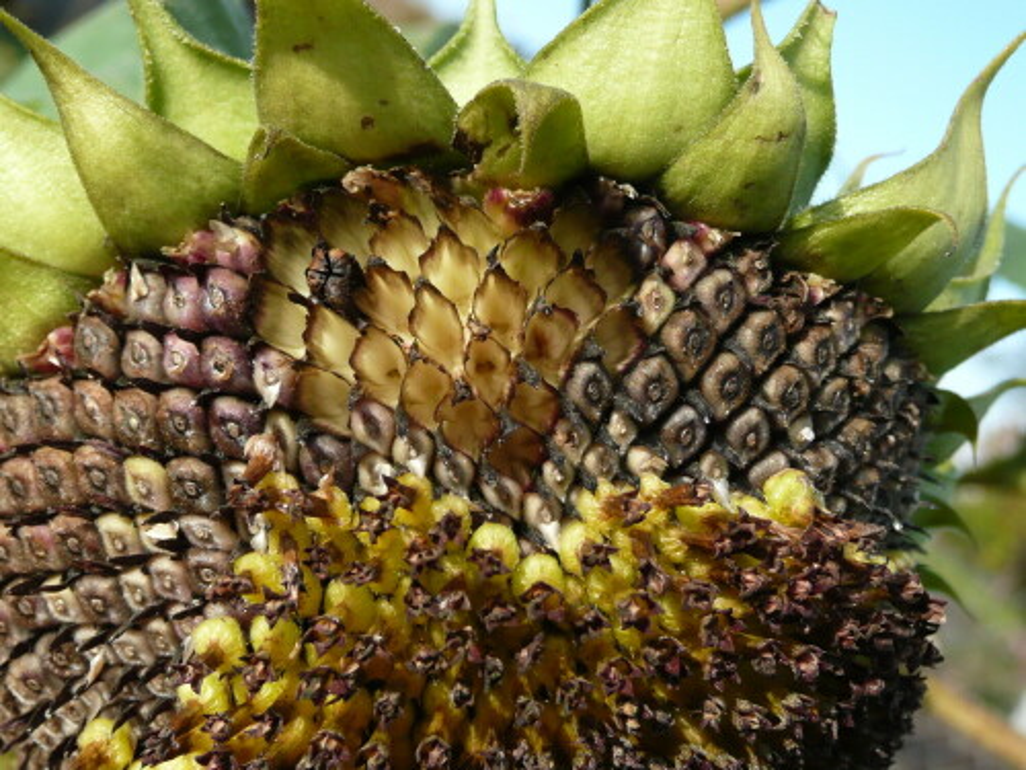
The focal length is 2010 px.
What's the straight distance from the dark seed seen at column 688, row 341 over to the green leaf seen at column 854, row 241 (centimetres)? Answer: 2.3 cm
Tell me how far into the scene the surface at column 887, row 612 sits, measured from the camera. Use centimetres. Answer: 21.5 cm
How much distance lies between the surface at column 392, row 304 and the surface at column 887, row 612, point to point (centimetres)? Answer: 6.2 cm
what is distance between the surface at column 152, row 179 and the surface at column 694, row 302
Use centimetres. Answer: 5.9 cm
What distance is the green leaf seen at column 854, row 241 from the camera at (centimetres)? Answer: 22.0 cm
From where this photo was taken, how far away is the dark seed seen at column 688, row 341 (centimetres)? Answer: 21.3 cm
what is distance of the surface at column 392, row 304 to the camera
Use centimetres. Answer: 21.0 cm
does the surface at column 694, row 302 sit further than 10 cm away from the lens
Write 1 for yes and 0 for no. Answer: 1
